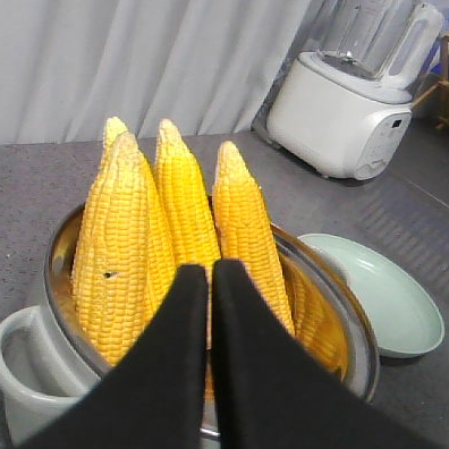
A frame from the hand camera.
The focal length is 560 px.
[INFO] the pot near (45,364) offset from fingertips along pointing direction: 15.4 cm
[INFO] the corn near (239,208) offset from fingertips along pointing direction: 21.9 cm
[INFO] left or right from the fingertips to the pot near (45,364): left
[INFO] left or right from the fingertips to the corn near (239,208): right
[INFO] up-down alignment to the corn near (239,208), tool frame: down: 8.8 cm
